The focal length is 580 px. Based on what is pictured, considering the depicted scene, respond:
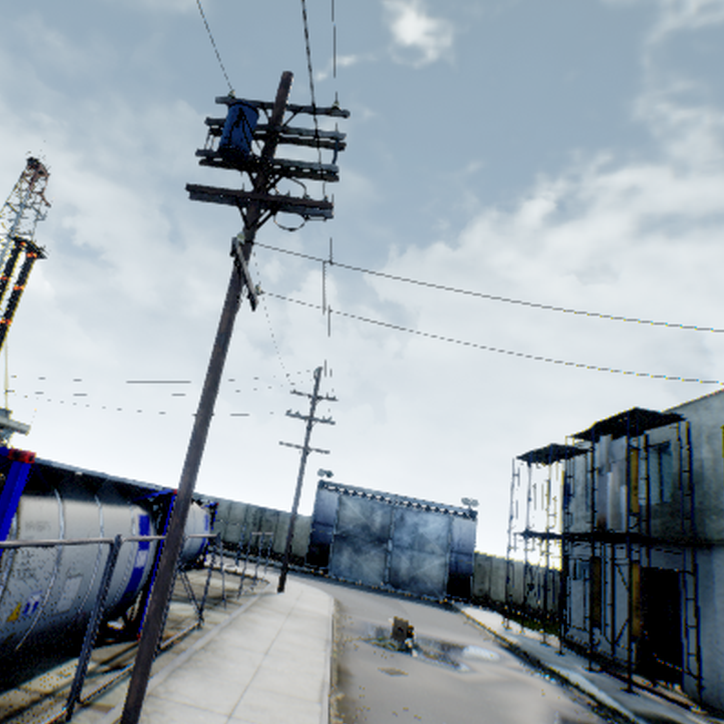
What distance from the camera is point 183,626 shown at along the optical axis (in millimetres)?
14517

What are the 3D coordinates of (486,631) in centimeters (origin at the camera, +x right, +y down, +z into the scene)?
(551, 1256, 3022)

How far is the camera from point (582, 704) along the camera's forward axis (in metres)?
17.9

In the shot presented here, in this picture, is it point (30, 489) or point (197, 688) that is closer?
point (30, 489)

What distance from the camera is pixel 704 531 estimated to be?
894 inches

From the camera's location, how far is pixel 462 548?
44.1 meters

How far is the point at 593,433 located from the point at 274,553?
2595 cm

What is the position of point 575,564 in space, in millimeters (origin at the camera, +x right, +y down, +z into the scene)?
(10956, 10514, 34252)

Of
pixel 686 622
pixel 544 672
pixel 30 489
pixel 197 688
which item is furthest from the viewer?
pixel 686 622

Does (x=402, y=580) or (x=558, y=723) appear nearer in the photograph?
(x=558, y=723)

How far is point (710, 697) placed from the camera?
2181 centimetres

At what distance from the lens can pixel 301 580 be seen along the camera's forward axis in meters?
35.2

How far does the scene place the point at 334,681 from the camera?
541 inches

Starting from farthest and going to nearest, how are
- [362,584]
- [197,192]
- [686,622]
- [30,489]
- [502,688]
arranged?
[362,584] → [686,622] → [502,688] → [197,192] → [30,489]

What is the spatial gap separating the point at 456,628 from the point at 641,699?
10.5 meters

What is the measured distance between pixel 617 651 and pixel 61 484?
88.9 ft

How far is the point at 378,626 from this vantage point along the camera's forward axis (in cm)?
2385

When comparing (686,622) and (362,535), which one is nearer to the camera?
(686,622)

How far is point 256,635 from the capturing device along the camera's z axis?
15.5 m

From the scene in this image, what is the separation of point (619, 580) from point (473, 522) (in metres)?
16.1

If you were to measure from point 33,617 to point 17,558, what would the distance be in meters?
1.30

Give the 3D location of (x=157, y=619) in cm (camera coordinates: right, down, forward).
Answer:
(-255, 311, 723)

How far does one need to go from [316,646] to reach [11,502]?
11447mm
